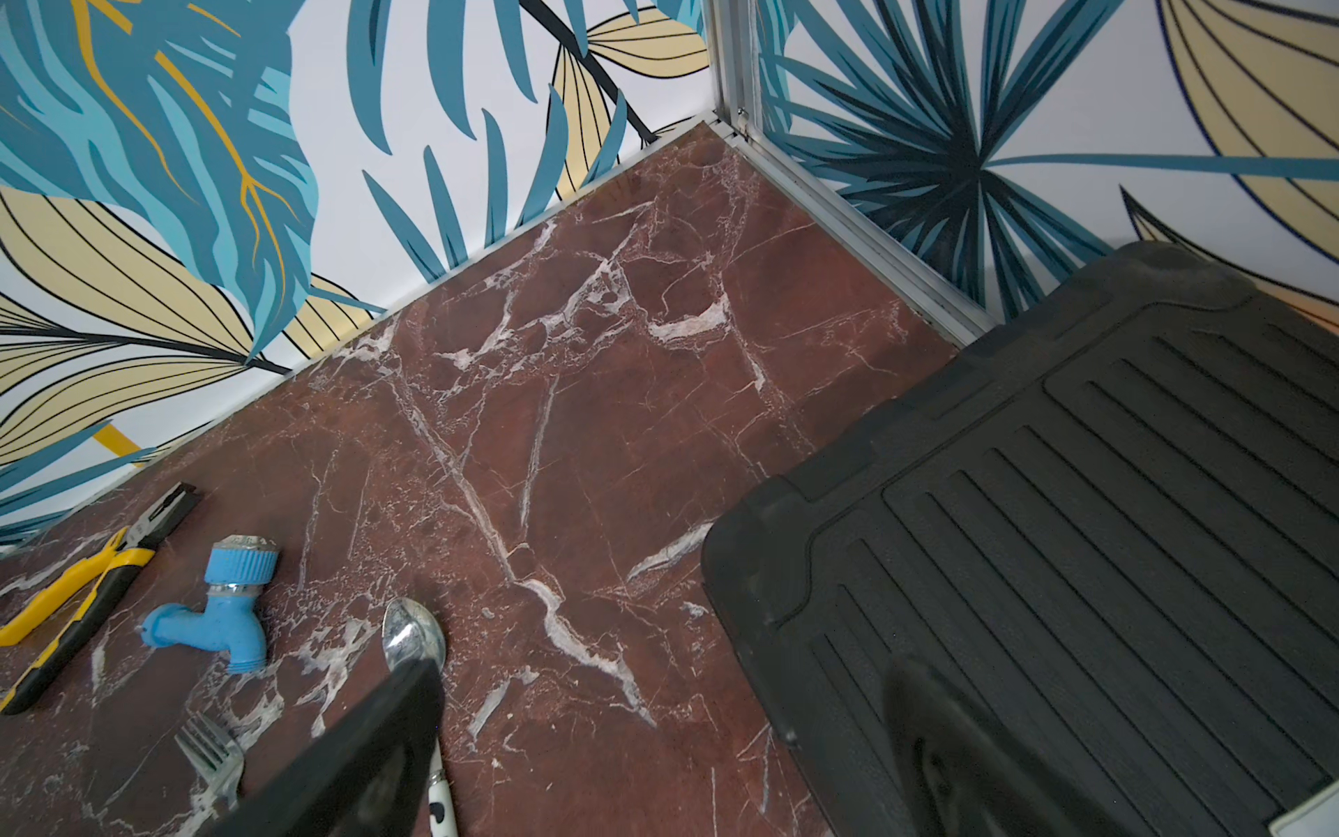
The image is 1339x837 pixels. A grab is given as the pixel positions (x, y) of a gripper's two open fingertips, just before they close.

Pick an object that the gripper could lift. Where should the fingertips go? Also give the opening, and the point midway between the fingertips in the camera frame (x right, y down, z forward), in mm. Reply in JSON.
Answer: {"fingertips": [[202, 665], [271, 527]], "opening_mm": 90, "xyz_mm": [-307, 123, 342]}

